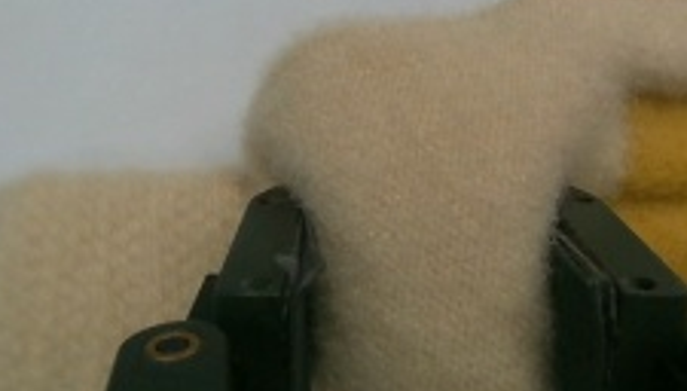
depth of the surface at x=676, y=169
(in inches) 4.8 inches
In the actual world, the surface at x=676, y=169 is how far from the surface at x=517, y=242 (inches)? 2.1 inches
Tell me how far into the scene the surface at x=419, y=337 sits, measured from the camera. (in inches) 3.4 inches
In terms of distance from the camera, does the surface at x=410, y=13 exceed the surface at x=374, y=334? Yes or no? yes
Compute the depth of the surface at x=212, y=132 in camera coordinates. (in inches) 5.6 inches
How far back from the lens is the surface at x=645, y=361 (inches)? 2.8 inches
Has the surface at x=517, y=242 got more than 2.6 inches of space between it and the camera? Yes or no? yes
